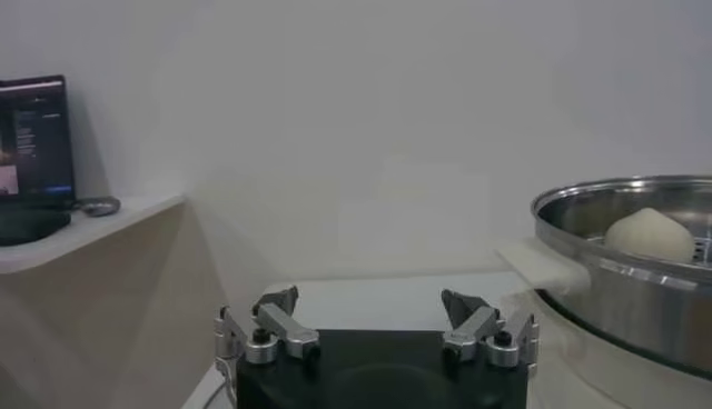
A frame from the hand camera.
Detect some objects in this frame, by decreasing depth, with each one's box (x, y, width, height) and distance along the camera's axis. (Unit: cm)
- black laptop: [0, 76, 76, 170]; 74.4 cm
- silver computer mouse: [78, 197, 43, 20]; 61.8 cm
- white shelf: [0, 194, 184, 81]; 55.0 cm
- white steamed bun: [605, 208, 90, 55]; 37.6 cm
- metal steamer pot: [532, 176, 180, 203]; 23.1 cm

